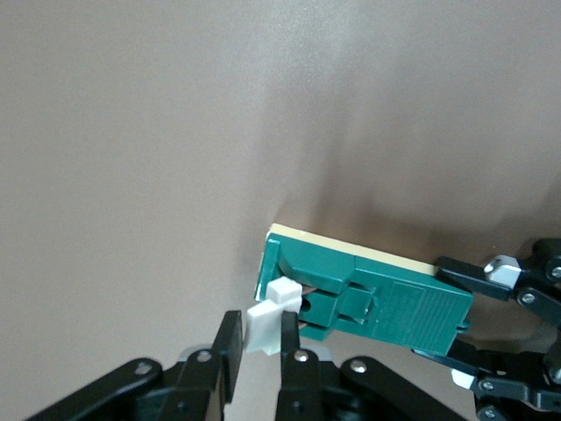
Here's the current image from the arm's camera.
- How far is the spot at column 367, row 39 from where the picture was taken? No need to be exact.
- approximately 18 centimetres
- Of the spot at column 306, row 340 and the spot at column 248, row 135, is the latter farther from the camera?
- no
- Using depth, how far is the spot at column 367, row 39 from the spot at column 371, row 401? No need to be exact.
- approximately 17 centimetres
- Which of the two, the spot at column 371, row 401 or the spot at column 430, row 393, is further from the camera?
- the spot at column 430, row 393
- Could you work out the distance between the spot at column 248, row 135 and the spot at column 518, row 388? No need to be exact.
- approximately 20 centimetres
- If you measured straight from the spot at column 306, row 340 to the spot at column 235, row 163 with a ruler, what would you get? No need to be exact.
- approximately 13 centimetres
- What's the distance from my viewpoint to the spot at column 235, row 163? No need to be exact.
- approximately 21 centimetres
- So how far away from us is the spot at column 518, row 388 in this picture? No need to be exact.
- approximately 18 centimetres
